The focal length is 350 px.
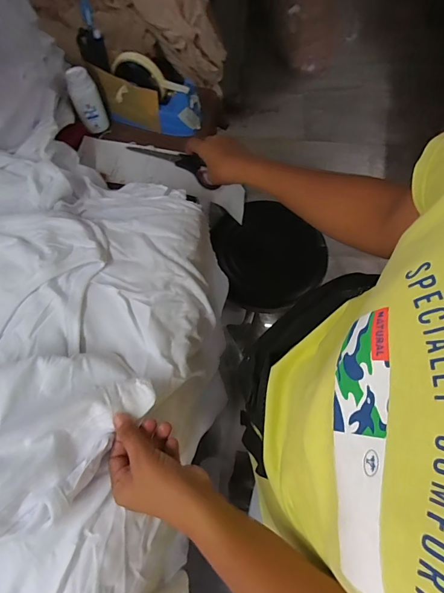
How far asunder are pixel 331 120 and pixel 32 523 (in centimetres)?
177.3

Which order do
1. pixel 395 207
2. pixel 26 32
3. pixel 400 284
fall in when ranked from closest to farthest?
pixel 400 284, pixel 395 207, pixel 26 32

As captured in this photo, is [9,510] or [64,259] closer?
[9,510]

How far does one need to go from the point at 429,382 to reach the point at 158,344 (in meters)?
0.304

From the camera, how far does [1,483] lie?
315 millimetres

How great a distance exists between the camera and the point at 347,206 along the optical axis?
41.5 cm

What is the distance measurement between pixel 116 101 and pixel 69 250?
0.317 metres

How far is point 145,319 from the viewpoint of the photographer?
0.431 meters

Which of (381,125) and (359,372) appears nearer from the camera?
(359,372)

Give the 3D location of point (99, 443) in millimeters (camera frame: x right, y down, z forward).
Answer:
(-124, 149, 358)

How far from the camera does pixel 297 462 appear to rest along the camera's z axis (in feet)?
0.945

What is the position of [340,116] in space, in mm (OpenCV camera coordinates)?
(544, -827, 1620)

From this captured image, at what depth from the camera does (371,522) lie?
182 mm

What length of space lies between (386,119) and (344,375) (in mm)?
1772

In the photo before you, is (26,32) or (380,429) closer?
(380,429)

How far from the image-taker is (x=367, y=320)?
228 mm

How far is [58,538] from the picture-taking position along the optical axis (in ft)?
1.082

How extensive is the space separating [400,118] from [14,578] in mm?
1955

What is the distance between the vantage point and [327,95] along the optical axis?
1.662 m

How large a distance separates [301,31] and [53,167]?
5.132ft

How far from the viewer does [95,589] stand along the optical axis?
1.093 feet

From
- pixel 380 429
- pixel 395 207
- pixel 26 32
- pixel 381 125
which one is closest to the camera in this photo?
pixel 380 429

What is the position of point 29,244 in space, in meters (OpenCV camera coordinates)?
(-0.235, -0.063, 0.431)
